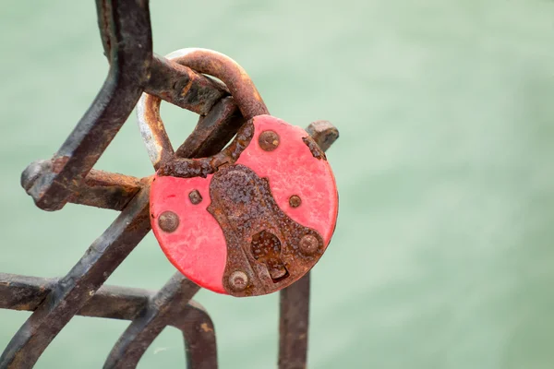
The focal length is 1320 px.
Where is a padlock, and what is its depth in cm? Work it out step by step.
Pixel: (241, 195)
Opposite edges: (182, 51), (278, 289)
Apparent size = √((278 - 182)² + (289 - 51)²) = 257 px
True size ≈ 8.7 cm
Distance = focal length · true size / apparent size = 1320 · 8.7 / 257 = 44.7 cm
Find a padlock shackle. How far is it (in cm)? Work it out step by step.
Pixel: (239, 96)
Opposite edges: (156, 169), (240, 66)
Apparent size = √((240 - 156)² + (169 - 66)²) = 133 px
True size ≈ 4.6 cm
Distance = focal length · true size / apparent size = 1320 · 4.6 / 133 = 45.7 cm
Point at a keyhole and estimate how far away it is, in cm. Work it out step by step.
Pixel: (269, 254)
Opposite edges: (258, 232), (281, 279)
Apparent size = √((281 - 258)² + (279 - 232)²) = 52 px
True size ≈ 1.8 cm
Distance = focal length · true size / apparent size = 1320 · 1.8 / 52 = 45.7 cm
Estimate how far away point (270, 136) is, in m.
0.443
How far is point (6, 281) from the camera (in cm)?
51.1
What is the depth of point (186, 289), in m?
0.567
